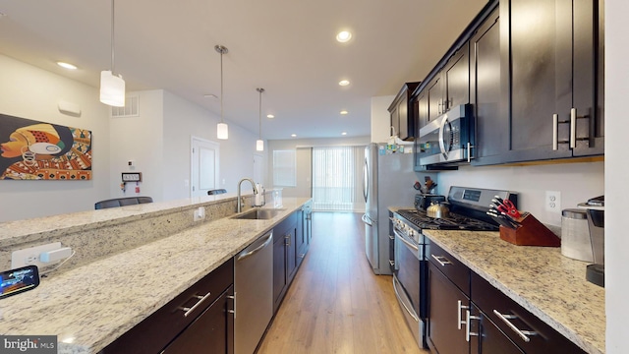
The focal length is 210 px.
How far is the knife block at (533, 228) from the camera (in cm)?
113.4
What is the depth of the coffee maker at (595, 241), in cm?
82.4
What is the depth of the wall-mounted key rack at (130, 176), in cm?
350.2
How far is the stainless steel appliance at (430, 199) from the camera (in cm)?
231.4
